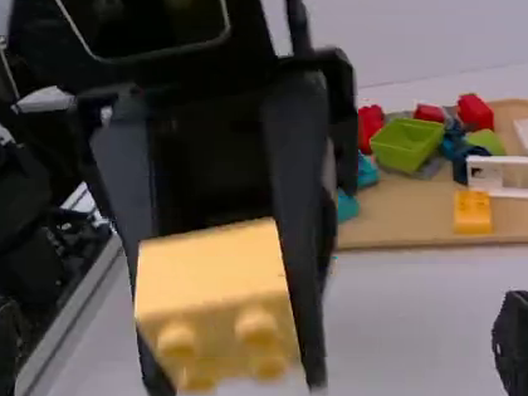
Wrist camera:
> Say whether the yellow brick is left of the gripper.
[a] No
[b] Yes
a
> The yellow block: lateral and vertical shift needed to align the TCP?
9 millimetres to the left / 1 millimetre up.
> From the fingertips, how far forward (along the gripper axis) is the yellow brick?
[a] 605 millimetres
[b] 1158 millimetres
[c] 316 millimetres
[d] 165 millimetres
c
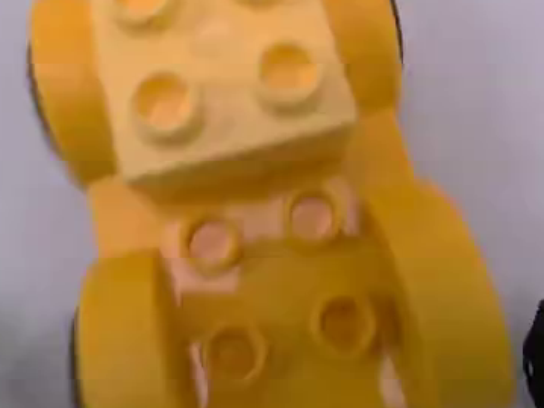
> The smooth plastic yellow car at 305,272: lateral and vertical shift needed to align the TCP?
8 millimetres to the right / 15 millimetres up.
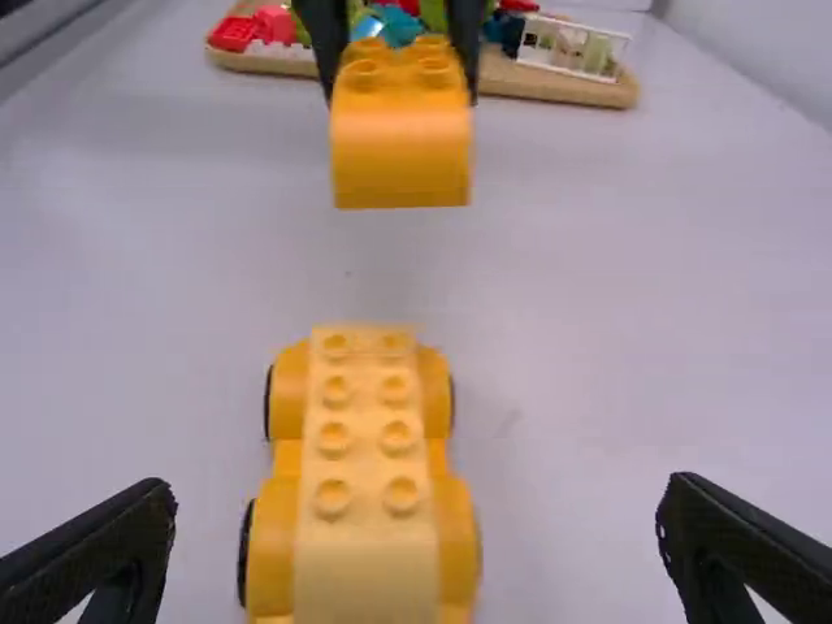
> The held block: lateral and vertical shift needed to align the TCP?
[a] 5 millimetres to the left / 59 millimetres up
[b] 5 millimetres to the left / 59 millimetres down
a
